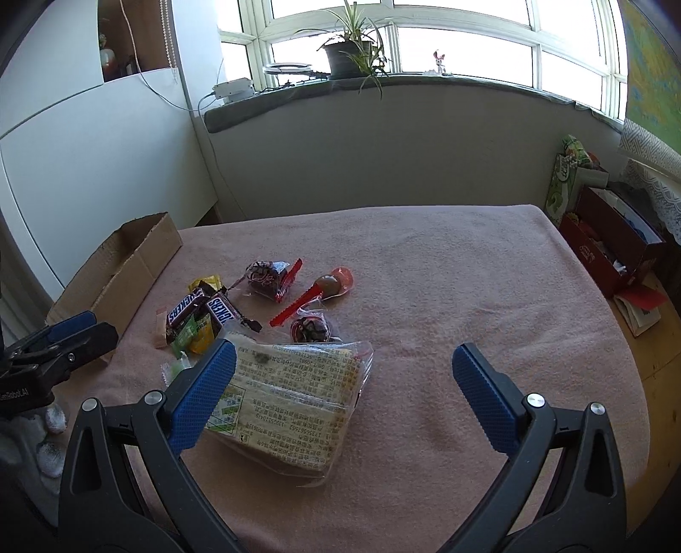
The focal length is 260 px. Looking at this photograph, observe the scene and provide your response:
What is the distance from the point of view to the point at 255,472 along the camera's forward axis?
135mm

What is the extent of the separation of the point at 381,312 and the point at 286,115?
652 mm

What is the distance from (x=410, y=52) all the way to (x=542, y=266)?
4.564ft

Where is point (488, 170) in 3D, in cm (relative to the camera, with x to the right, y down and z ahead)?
(45.7, -30.3, 68.3)

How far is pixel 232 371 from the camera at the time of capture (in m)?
0.099

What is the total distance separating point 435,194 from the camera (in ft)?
2.489

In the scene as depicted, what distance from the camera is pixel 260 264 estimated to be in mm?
257

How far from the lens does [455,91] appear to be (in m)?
0.547

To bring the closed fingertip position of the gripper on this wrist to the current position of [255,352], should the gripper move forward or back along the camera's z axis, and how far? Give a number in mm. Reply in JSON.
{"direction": "forward", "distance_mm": 24}

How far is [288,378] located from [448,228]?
10.41 inches

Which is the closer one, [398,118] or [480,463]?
[480,463]

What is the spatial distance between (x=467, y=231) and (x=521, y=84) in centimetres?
155.3

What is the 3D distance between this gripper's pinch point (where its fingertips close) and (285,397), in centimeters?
5.1

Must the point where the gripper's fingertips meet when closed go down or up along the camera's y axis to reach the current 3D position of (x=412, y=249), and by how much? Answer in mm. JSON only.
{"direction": "up", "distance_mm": 58}

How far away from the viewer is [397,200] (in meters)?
0.784

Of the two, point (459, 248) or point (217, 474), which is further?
point (459, 248)

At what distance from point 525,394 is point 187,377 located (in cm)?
21.3

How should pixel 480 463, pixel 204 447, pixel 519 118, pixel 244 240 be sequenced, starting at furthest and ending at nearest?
pixel 519 118 > pixel 244 240 > pixel 204 447 > pixel 480 463

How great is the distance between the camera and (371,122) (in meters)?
0.637

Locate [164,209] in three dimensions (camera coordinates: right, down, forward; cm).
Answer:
(-48.9, -16.3, 59.1)

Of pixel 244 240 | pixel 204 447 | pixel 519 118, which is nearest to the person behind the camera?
pixel 204 447

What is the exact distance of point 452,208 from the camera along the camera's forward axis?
347 millimetres

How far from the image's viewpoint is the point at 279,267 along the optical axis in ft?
0.840

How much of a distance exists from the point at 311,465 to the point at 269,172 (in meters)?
0.787

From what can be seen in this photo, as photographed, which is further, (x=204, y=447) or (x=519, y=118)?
(x=519, y=118)

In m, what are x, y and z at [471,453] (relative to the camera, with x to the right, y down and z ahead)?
(0.086, 0.123, 0.125)

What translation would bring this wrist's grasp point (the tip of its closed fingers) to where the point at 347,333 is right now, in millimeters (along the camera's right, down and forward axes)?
(4, 20, 92)
